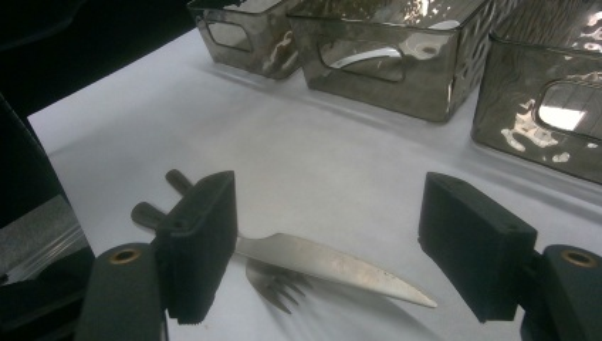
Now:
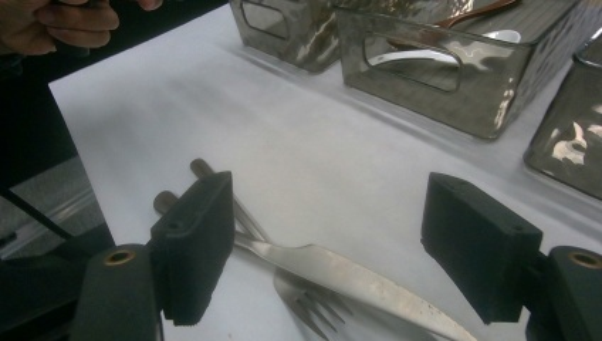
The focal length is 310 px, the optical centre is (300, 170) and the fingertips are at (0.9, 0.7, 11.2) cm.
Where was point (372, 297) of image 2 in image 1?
[334, 272]
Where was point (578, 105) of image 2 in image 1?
[503, 80]
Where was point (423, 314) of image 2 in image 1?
[380, 281]
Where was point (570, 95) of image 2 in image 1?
[495, 72]
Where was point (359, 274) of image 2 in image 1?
[322, 254]
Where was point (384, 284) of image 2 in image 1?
[344, 260]
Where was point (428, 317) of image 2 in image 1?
[384, 283]
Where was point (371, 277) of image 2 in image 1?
[332, 255]
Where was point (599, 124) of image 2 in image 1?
[531, 96]
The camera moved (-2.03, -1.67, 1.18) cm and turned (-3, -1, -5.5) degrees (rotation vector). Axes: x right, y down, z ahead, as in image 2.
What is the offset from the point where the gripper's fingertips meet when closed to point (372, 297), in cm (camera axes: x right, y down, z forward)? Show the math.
Match in image 1: (334, 272)
Lens distortion: small
Corrected for the turn = (334, 272) rotated by (3, 1, 5.5) degrees = (330, 257)
Disparity in x = 330 - 372 = -42 px
Pixels from centre = 330 - 300 = 30 px
Depth = (focal length · move right - pixels from centre · move ahead) / disparity = (310 · (-2.03) - 30 · 1.18) / (-42) = (-629.3 - 35.4) / (-42) = -664.7 / (-42) = 15.8 cm
Right of the camera = (x - centre x) · depth / focal length = (372 - 300) · 15.8 / 310 = 3.7 cm
Down from the camera = (y - centre y) · depth / focal length = (297 - 170) · 15.8 / 310 = 6.5 cm
Offset = (right, down, depth) - fingertips = (3.7, 6.5, 15.8) - (0.9, 0.7, 11.2) = (2.8, 5.8, 4.6) cm
Between the fingers? no
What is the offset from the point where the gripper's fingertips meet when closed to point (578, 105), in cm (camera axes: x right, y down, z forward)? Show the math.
Match in image 1: (503, 80)
Lens distortion: small
Corrected for the turn = (503, 80) rotated by (3, 1, 5.5) degrees = (523, 82)
Disparity in x = 523 - 578 = -55 px
Pixels from centre = 523 - 300 = 223 px
Depth = (focal length · move right - pixels from centre · move ahead) / disparity = (310 · (-2.03) - 223 · 1.18) / (-55) = (-629.3 - 263.14) / (-55) = -892.44 / (-55) = 16.2 cm
Right of the camera ≈ 14.7 cm
Down from the camera ≈ -3.4 cm
Offset = (right, down, depth) - fingertips = (14.7, -3.4, 16.2) - (0.9, 0.7, 11.2) = (13.8, -4.1, 5.0) cm
Between the fingers? no
